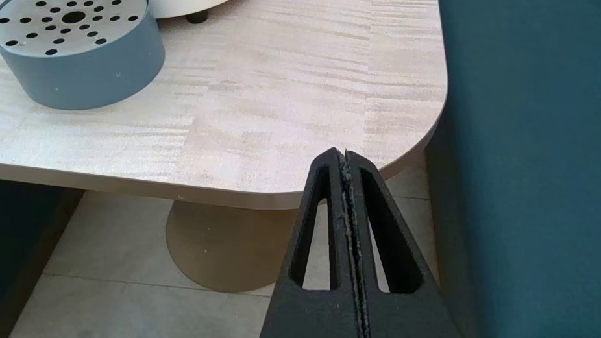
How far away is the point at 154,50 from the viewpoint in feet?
1.15

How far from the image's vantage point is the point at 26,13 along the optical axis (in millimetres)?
334

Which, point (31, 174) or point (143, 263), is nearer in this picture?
point (31, 174)

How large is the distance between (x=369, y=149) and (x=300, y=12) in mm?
189

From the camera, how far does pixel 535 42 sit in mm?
911

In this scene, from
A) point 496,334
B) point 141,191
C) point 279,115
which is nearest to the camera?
point 141,191

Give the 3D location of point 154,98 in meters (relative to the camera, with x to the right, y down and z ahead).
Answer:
(-0.118, -0.057, 0.340)

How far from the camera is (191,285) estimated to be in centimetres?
99.1

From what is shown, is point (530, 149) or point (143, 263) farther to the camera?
point (143, 263)

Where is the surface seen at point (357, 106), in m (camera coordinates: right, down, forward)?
(0.046, -0.050, 0.336)

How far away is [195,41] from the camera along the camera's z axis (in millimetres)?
390

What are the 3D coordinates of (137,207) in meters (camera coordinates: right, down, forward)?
(-0.446, 0.106, 1.139)

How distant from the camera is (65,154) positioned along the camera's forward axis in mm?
302

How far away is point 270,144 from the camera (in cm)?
30.9

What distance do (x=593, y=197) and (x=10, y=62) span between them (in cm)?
77.3

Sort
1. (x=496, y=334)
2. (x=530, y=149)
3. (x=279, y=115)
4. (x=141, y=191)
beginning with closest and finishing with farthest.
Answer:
(x=141, y=191) < (x=279, y=115) < (x=496, y=334) < (x=530, y=149)

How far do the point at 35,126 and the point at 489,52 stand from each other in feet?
2.83

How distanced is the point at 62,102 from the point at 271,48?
0.18 meters

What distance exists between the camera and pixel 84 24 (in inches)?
12.86

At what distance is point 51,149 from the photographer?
0.30 metres

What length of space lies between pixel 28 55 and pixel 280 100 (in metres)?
0.18

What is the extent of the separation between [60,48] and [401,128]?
0.26 meters

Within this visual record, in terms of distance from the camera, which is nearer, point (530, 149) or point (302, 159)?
point (302, 159)
